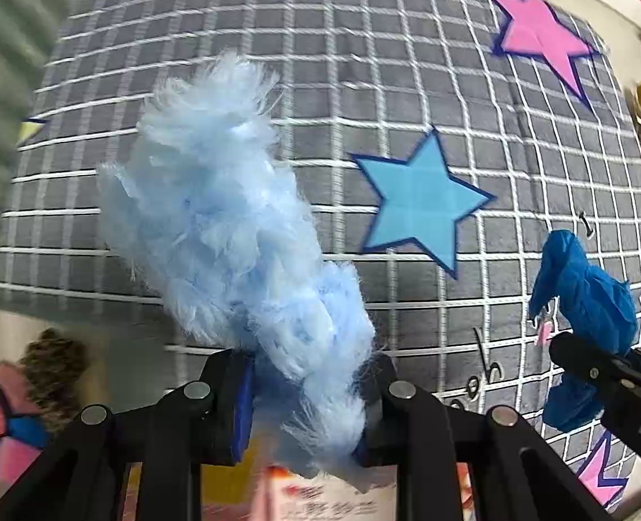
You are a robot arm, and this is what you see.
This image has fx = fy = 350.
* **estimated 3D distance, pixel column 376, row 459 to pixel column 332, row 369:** 25 millimetres
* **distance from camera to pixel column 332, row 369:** 83 millimetres
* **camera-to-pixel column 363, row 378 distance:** 87 millimetres
